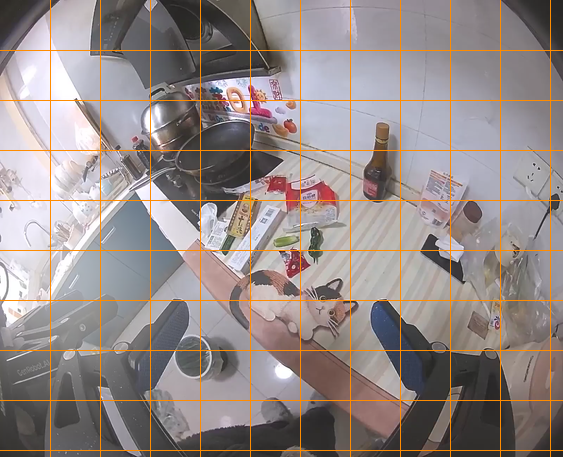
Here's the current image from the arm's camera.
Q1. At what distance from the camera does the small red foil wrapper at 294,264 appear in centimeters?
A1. 54.3

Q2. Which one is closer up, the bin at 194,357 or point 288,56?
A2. point 288,56

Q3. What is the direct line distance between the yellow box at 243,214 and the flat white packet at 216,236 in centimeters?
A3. 10.1

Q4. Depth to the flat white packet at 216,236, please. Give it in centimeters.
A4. 63.0

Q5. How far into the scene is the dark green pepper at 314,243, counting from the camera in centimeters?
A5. 56.4

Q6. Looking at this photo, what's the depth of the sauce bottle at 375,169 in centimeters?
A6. 52.1

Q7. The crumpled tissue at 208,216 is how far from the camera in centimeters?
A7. 66.1

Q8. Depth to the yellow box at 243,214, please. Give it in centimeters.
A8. 64.5

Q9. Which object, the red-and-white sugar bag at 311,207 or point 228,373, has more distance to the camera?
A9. point 228,373

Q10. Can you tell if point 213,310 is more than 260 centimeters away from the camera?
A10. no

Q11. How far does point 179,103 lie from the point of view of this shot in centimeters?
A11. 76.7

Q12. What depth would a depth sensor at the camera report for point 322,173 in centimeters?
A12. 71.5

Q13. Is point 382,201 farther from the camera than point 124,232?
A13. no

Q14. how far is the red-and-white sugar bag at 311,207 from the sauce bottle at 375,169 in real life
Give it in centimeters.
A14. 21.8

